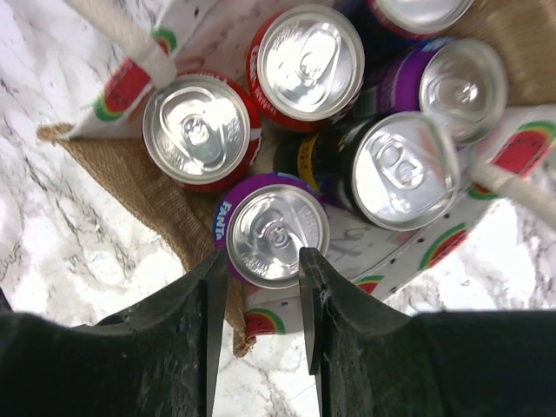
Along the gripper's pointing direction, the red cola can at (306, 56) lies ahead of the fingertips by 0.085 m.
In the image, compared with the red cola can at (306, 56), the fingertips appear lower.
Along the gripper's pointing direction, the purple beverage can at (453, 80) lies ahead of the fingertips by 0.082 m.
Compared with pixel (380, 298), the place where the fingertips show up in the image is higher.
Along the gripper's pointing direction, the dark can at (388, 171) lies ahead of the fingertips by 0.029 m.
